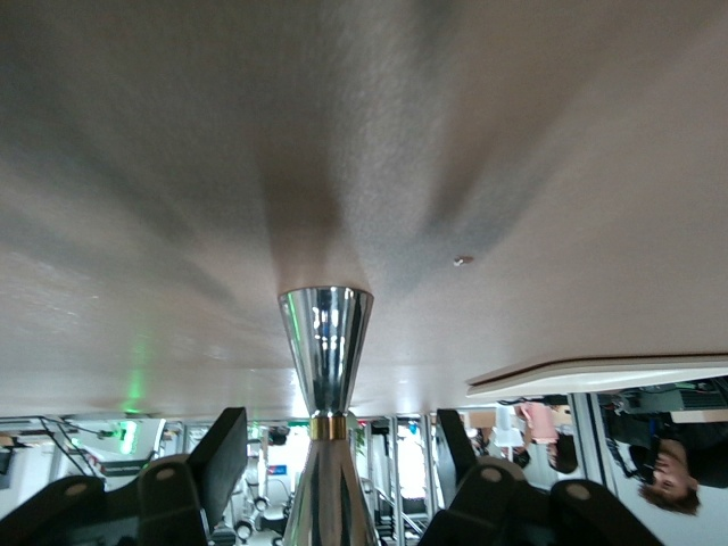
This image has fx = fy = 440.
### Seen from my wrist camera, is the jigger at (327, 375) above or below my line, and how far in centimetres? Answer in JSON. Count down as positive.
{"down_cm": -2.2}

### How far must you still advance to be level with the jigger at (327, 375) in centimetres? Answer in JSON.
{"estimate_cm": 1.2}

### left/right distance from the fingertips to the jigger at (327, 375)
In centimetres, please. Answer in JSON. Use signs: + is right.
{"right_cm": -0.6}

